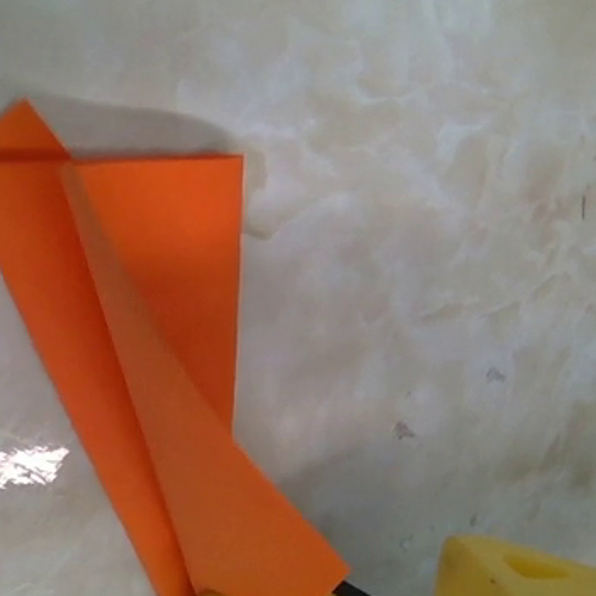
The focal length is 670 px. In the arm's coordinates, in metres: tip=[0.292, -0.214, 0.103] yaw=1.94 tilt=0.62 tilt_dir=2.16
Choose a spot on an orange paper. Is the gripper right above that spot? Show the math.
Orange paper: at (116, 252)
Going straight down, the gripper lands at: (8, 364)
Gap right in the picture ≈ 0.027 m
Gap up in the picture ≈ 0.026 m
Picture right, in the arm's axes = (cos(yaw), sin(yaw)) = (cos(1.94), sin(1.94)) = (-0.361, 0.933)
Picture up, in the arm's axes = (-sin(yaw), cos(yaw)) = (-0.933, -0.361)
Move = gap right · picture right + gap up · picture up = 0.027 · (-0.361, 0.933) + 0.026 · (-0.933, -0.361) = (-0.034, 0.016) m
New position = tip + move = (0.292, -0.214) + (-0.034, 0.016) = (0.258, -0.198) m
Distance to move = √((-0.034)² + 0.016²) = 0.038 m
Lined up (within 0.02 m)? 0.038 ≥ 0.02, so no
